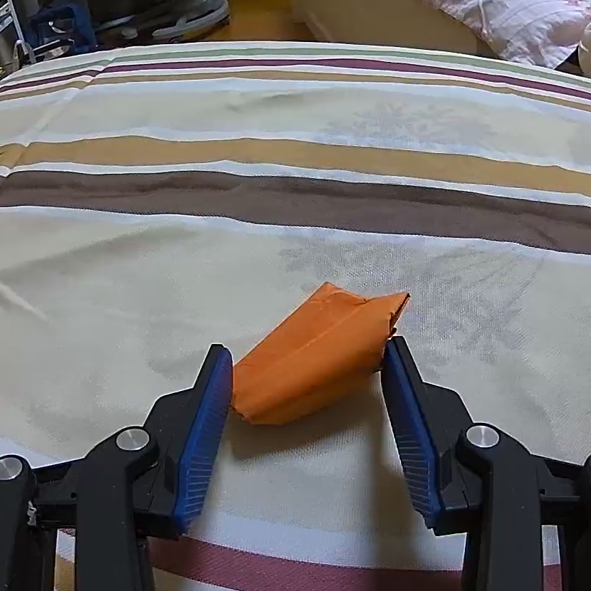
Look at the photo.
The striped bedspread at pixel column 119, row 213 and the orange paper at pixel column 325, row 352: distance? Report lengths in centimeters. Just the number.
12.2
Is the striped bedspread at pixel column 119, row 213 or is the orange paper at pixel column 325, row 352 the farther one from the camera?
striped bedspread
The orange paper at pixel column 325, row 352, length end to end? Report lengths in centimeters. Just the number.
5.1
